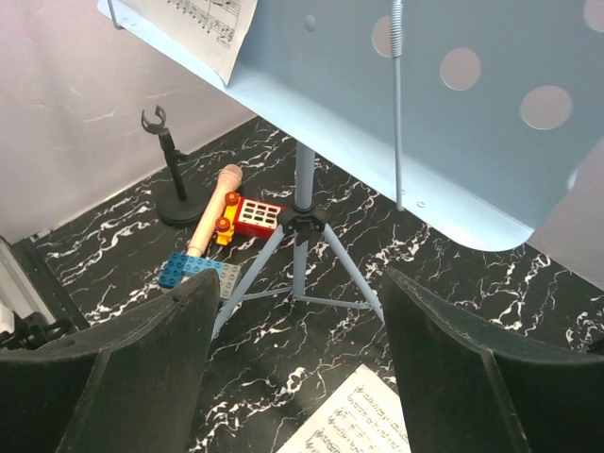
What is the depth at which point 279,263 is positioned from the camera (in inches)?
27.54

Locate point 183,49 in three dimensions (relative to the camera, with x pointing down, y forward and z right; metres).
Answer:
(-0.143, 0.290, -0.094)

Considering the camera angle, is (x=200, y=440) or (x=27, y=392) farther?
(x=200, y=440)

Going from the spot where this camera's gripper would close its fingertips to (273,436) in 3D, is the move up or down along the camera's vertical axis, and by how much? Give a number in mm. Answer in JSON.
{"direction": "down", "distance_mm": 275}

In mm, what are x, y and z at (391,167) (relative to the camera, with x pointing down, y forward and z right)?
(-38, 223, 53)

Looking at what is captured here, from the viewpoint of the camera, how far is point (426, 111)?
204 millimetres

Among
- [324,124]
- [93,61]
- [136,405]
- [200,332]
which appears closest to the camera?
[136,405]

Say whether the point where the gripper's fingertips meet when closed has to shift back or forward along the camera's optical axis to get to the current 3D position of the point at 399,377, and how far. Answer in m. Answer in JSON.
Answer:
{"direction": "back", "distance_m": 0.026}

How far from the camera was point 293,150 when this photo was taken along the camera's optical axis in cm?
89.0

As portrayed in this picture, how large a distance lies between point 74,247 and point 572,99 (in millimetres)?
782

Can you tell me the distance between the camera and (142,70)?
2.374 ft

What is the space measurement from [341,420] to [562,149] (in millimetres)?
492

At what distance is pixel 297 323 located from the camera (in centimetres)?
62.9

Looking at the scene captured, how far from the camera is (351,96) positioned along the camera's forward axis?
0.757 feet

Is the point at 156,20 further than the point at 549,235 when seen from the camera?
No

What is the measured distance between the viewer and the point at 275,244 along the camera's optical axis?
45.5 cm

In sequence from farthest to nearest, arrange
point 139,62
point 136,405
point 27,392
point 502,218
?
point 139,62
point 502,218
point 136,405
point 27,392

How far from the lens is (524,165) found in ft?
0.603

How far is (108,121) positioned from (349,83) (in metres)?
0.670

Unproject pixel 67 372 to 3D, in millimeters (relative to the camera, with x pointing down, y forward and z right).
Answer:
(21, 55, -35)

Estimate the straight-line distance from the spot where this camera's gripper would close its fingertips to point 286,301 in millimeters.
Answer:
515

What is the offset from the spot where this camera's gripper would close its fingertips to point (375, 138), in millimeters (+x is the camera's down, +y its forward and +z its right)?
(-78, 85, 48)

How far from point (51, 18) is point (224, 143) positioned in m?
0.402

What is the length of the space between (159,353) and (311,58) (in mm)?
207

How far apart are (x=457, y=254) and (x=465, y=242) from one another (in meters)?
0.577

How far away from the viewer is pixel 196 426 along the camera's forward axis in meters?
0.530

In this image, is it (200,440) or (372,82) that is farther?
(200,440)
